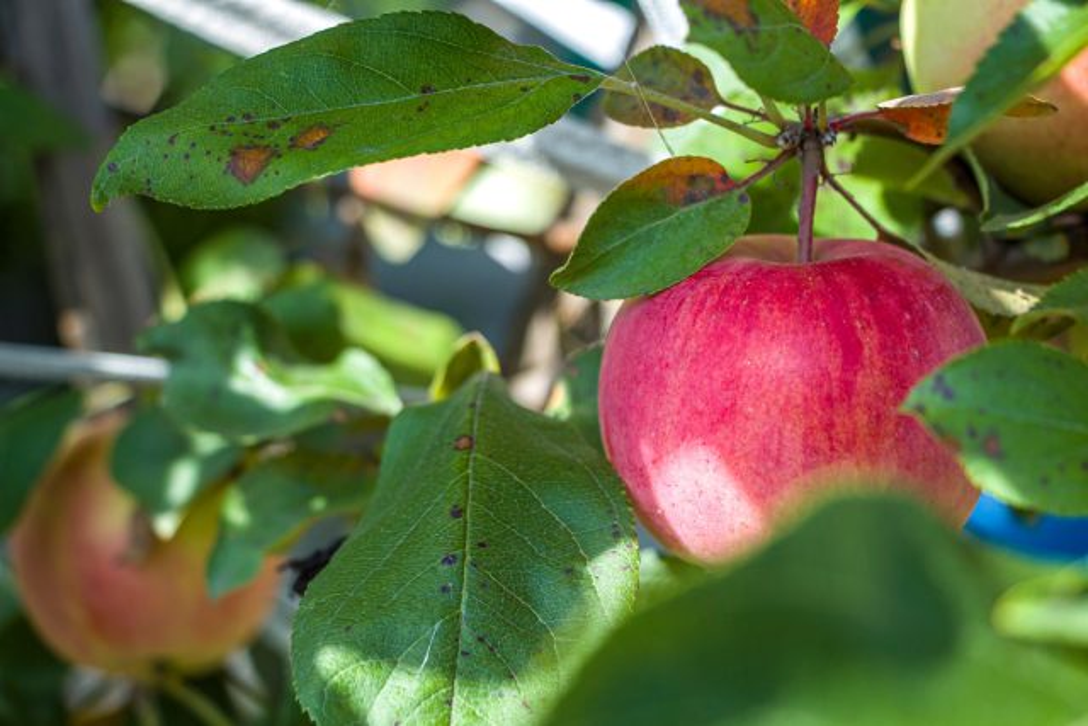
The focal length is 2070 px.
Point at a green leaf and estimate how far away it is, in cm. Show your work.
Pixel: (342, 109)
Edge pixels: (102, 165), (597, 73)
Size in pixels = √((597 − 102)² + (165 − 73)²) = 503 px
Physical size ≈ 8.9 cm
Depth = focal length × physical size ÷ size in pixels = 2070 × 8.9 ÷ 503 = 36.6 cm
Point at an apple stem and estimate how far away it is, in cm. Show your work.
Pixel: (808, 192)
Edge pixels: (803, 260), (808, 119)
Size in pixels = √((808 − 803)² + (260 − 119)²) = 141 px
Physical size ≈ 2.5 cm
Depth = focal length × physical size ÷ size in pixels = 2070 × 2.5 ÷ 141 = 36.7 cm
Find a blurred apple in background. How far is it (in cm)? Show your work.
Pixel: (123, 572)
Edge pixels: (34, 490), (221, 657)
Size in pixels = √((221 − 34)² + (657 − 490)²) = 251 px
Physical size ≈ 7.9 cm
Depth = focal length × physical size ÷ size in pixels = 2070 × 7.9 ÷ 251 = 65.2 cm
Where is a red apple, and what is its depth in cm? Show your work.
Pixel: (777, 390)
Edge pixels: (607, 451), (971, 315)
Size in pixels = √((971 − 607)² + (451 − 315)²) = 389 px
Physical size ≈ 6.7 cm
Depth = focal length × physical size ÷ size in pixels = 2070 × 6.7 ÷ 389 = 35.7 cm
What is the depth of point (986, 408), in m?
0.306
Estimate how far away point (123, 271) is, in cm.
73.2
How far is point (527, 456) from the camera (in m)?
0.391
